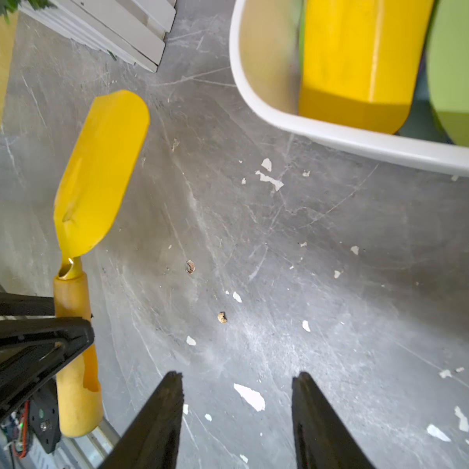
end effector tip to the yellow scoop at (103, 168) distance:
11.9 centimetres
